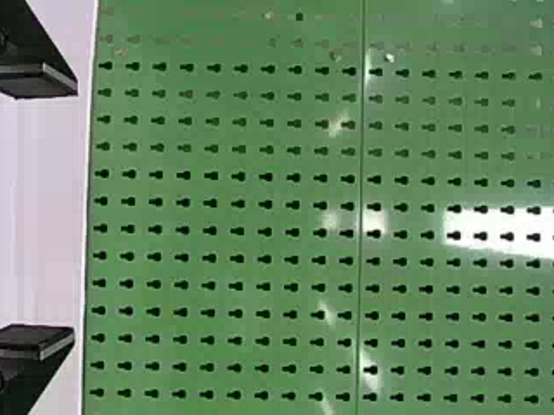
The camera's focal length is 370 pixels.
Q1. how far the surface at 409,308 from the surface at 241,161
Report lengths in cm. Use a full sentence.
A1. The 3D distance between the surface at 409,308 and the surface at 241,161 comes to 41.1 cm.

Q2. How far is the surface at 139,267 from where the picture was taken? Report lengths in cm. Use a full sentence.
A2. From where the picture was taken, the surface at 139,267 is about 66.1 cm away.

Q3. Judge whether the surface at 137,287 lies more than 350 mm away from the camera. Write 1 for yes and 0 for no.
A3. 1

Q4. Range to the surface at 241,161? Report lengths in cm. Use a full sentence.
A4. The camera sees the surface at 241,161 at a depth of 68.5 cm.

